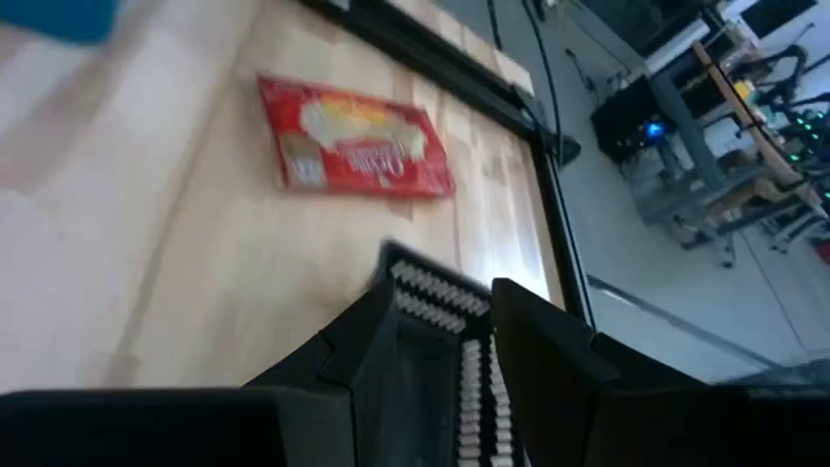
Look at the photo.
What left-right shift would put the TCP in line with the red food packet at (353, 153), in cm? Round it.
left by 6 cm
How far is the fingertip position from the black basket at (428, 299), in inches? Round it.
around 7 in
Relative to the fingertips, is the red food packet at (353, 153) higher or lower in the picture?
higher
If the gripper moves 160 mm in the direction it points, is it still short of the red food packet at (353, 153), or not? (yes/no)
yes
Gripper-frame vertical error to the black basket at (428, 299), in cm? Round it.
down by 8 cm
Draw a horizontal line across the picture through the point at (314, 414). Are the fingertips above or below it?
above
